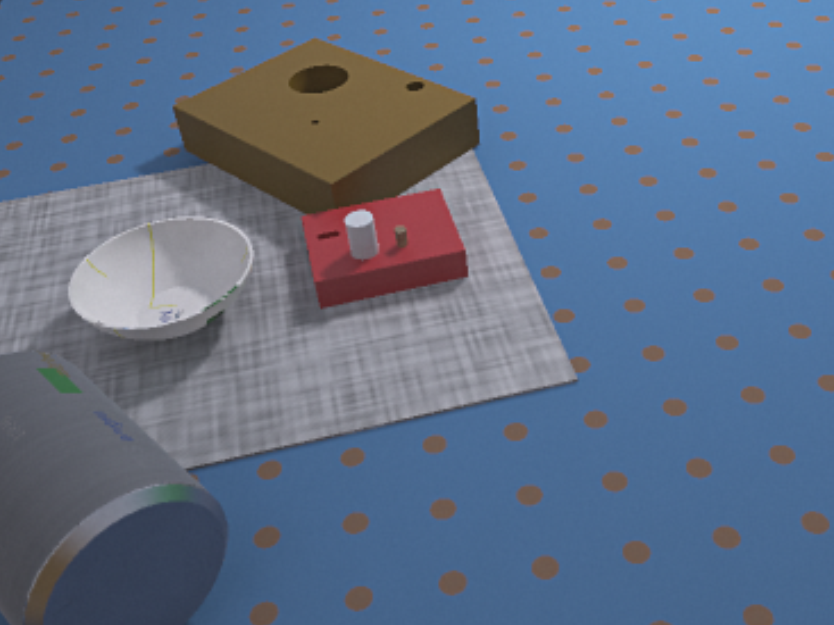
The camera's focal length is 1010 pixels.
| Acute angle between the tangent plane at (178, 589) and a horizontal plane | 90° |
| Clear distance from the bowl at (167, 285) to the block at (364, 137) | 2.1 inches |
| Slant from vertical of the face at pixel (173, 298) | 88° |
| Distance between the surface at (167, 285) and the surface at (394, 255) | 4.8 inches |
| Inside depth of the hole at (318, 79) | 0.7 inches |
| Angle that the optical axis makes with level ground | 40° |
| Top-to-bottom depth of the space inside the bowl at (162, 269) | 1.0 inches |
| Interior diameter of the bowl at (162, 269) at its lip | 3.4 inches |
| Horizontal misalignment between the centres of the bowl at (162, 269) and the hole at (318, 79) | 7.6 inches |
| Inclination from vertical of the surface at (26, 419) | 86° |
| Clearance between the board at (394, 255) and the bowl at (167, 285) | 1.1 inches |
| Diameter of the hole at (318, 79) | 1.5 inches |
